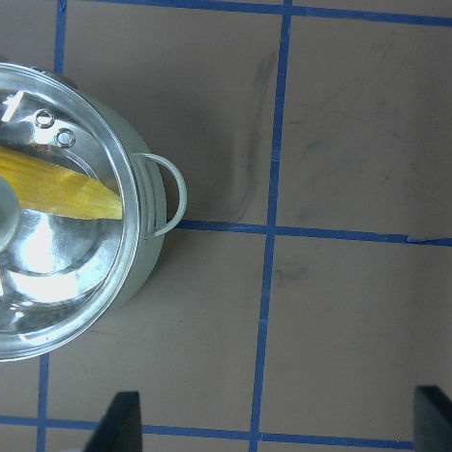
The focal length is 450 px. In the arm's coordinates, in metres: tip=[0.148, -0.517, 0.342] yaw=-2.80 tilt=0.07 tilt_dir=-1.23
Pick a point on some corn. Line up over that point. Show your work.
Corn: at (47, 188)
Spot straight below the gripper: (252, 278)
Gap right in the picture ≈ -0.183 m
Gap up in the picture ≈ 0.096 m
Picture right, in the arm's axes = (cos(yaw), sin(yaw)) = (cos(-2.80), sin(-2.80)) = (-0.942, -0.335)
Picture up, in the arm's axes = (-sin(yaw), cos(yaw)) = (0.335, -0.942)
Move = gap right · picture right + gap up · picture up = -0.183 · (-0.942, -0.335) + 0.096 · (0.335, -0.942) = (0.205, -0.029) m
Goal = tip + move = (0.148, -0.517) + (0.205, -0.029) = (0.353, -0.546) m
Length of the move = √(0.205² + (-0.029)²) = 0.207 m
Lined up before the move (within 0.02 m)? 0.207 ≥ 0.02, so no
